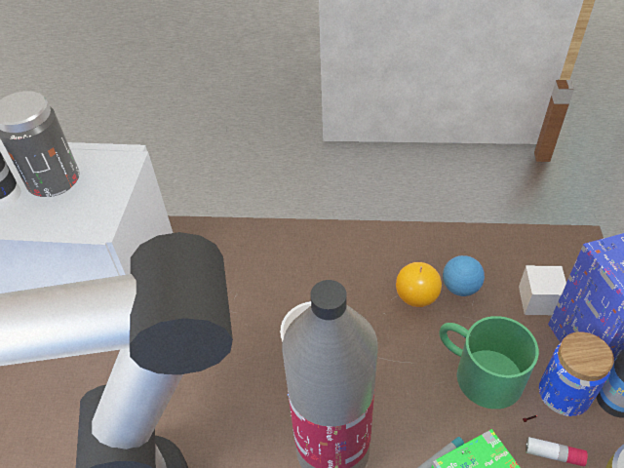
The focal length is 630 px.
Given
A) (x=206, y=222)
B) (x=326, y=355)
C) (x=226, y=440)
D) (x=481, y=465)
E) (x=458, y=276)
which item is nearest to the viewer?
(x=326, y=355)

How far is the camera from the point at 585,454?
0.716 metres

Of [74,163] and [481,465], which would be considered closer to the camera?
[481,465]

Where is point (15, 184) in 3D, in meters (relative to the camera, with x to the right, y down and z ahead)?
(-0.368, -0.061, 0.780)

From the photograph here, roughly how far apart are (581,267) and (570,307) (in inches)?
2.71

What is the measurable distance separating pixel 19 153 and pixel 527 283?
26.10 inches

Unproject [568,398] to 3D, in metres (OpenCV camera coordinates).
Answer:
(0.299, 0.191, 0.732)

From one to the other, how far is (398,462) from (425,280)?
23.7 cm

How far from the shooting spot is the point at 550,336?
841 mm

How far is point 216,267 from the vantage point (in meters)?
0.484

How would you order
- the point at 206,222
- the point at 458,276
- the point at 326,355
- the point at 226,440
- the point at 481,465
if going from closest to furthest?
the point at 326,355 < the point at 481,465 < the point at 226,440 < the point at 458,276 < the point at 206,222

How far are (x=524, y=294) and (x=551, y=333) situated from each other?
0.205 feet

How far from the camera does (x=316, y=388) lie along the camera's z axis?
0.553 m

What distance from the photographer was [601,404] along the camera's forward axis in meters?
0.770

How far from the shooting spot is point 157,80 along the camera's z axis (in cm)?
237.9

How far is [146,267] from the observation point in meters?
0.468

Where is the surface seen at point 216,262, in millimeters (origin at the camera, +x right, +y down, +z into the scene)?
(-74, 22, 488)

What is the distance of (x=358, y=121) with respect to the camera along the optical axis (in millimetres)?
2032

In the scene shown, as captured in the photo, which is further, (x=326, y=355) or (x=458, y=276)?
(x=458, y=276)

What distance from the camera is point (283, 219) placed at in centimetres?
100.0

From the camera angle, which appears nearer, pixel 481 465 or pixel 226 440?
pixel 481 465

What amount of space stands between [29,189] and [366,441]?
0.504 meters

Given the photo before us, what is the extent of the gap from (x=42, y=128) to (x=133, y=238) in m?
0.170
